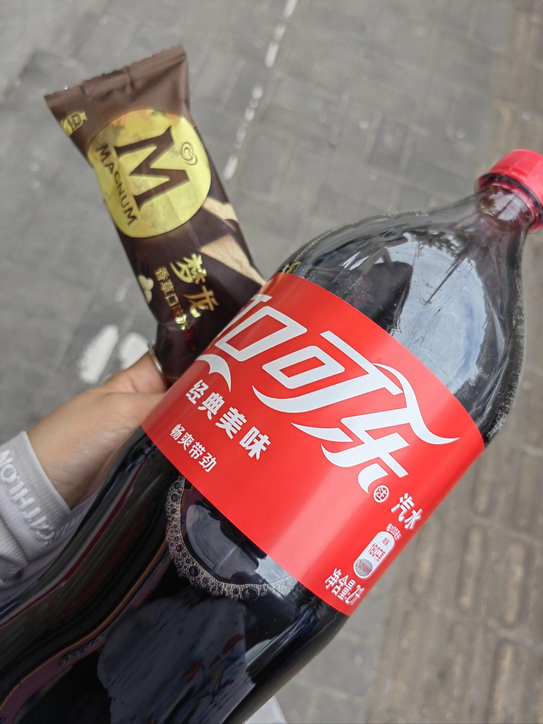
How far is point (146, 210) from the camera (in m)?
0.264
